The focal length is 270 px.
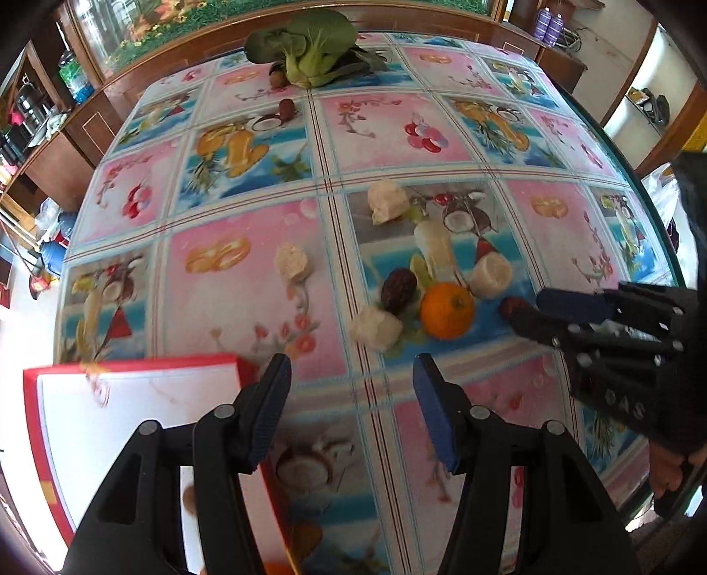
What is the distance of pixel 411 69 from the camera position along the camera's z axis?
0.273 metres

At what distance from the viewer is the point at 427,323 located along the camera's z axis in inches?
5.72

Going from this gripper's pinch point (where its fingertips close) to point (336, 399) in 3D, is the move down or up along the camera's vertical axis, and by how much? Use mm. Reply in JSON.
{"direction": "down", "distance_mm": 27}

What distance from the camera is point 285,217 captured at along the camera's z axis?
18.8 centimetres

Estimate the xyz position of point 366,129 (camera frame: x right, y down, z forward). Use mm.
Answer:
(15, -152, 222)

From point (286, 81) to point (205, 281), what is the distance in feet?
0.859

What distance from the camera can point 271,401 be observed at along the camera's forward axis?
3.48 inches

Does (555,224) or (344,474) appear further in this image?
(555,224)

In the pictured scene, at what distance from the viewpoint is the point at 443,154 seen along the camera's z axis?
21.1 cm

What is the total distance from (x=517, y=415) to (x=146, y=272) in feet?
0.956

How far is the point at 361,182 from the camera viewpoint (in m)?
0.198

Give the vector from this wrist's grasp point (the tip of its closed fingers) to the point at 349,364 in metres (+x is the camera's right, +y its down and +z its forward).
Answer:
(-0.001, 0.007, 0.024)

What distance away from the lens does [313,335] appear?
16.0 centimetres

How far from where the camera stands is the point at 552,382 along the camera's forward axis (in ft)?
0.479

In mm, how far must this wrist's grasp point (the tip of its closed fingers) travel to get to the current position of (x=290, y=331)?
48

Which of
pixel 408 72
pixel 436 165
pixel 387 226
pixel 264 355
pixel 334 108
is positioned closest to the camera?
pixel 264 355

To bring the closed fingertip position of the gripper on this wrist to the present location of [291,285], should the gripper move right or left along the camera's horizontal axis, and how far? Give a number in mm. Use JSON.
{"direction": "left", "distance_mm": 37}

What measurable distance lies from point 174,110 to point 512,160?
425mm

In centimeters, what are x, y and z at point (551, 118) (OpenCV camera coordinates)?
(30.1, -26.1, 26.1)

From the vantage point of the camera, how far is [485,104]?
25.2cm

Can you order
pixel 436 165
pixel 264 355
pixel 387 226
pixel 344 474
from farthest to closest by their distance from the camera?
1. pixel 436 165
2. pixel 387 226
3. pixel 264 355
4. pixel 344 474

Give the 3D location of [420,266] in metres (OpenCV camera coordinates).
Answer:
(0.046, -0.016, 0.175)

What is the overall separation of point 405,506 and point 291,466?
0.239ft

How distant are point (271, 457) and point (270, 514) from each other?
0.130 feet

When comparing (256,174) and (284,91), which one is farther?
(284,91)

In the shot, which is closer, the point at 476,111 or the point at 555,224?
the point at 555,224

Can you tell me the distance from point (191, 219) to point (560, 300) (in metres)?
0.278
